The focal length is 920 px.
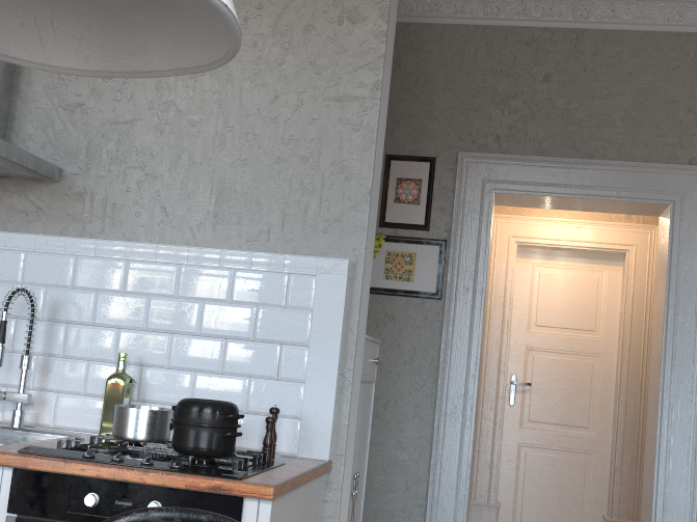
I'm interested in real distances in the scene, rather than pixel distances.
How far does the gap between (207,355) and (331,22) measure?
4.04ft

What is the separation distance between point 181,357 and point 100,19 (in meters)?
2.19

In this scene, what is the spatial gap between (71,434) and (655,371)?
3190 mm

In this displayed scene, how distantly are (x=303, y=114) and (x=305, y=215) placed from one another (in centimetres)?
35

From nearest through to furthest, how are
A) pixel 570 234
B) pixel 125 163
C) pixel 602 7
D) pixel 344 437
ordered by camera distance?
pixel 344 437
pixel 125 163
pixel 602 7
pixel 570 234

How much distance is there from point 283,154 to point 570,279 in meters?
4.14

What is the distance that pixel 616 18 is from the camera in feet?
16.5

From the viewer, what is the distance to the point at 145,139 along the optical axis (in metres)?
3.27

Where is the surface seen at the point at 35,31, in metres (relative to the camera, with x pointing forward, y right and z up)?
(1.01, -0.34, 0.25)

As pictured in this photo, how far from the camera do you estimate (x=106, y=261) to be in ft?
10.5

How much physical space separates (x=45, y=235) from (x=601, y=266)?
4.63 m

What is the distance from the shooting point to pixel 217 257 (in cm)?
312

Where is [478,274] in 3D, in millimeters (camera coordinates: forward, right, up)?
(4970, 702, -73)

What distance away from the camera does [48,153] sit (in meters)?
3.33

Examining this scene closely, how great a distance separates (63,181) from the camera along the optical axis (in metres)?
3.30

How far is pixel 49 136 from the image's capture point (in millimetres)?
3333

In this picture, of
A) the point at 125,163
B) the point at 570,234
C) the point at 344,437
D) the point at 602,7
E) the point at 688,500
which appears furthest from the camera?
the point at 570,234

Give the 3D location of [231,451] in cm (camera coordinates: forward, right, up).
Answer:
(246, -31, -51)

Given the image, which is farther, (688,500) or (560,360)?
(560,360)

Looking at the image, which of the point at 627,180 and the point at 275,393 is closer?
the point at 275,393

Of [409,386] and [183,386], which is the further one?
[409,386]

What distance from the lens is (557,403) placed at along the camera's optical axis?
6734mm

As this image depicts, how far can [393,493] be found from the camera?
4.90 metres
